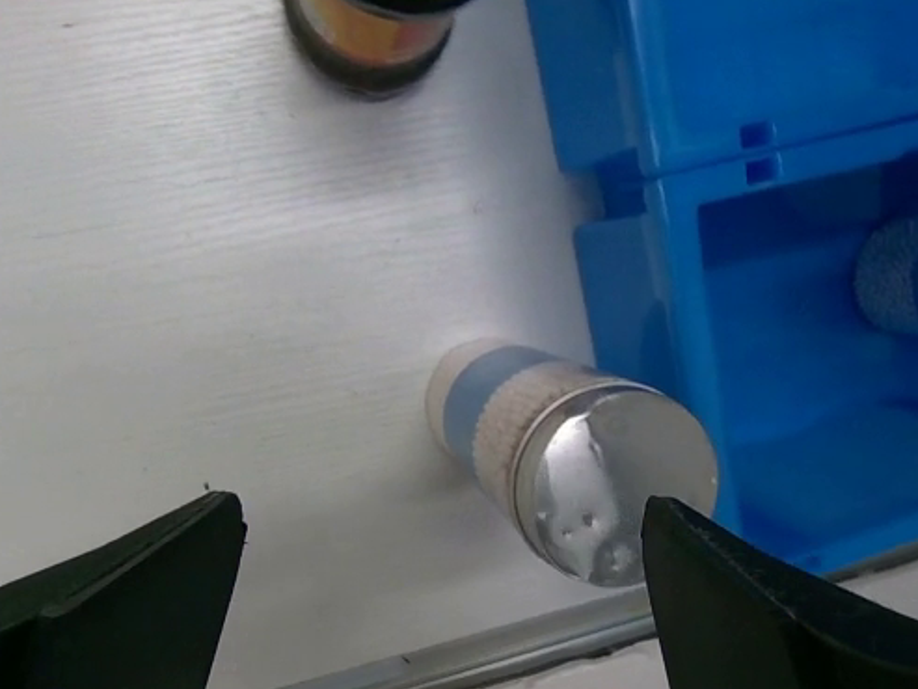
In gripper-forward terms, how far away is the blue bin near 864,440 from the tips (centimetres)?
13.8
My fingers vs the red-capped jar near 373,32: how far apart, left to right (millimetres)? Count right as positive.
-24
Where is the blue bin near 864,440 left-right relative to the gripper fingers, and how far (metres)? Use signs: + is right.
+0.197
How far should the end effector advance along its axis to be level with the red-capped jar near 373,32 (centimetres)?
15.7
